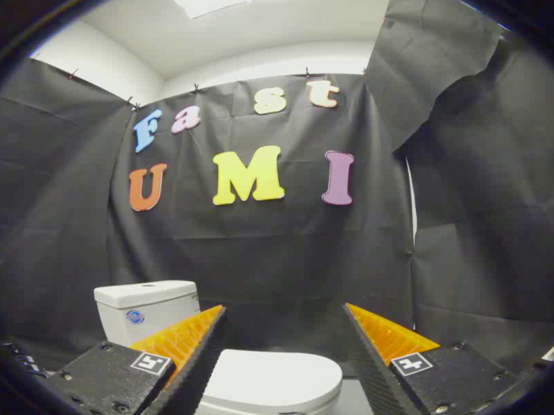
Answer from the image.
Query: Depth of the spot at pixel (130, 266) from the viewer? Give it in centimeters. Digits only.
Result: 118.1
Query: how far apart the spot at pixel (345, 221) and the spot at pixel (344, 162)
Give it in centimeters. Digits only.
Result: 33.9
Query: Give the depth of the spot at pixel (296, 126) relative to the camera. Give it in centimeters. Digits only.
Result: 114.2
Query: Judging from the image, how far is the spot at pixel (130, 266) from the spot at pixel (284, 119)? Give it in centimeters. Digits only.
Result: 143.7
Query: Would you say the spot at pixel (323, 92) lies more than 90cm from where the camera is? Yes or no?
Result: Yes.
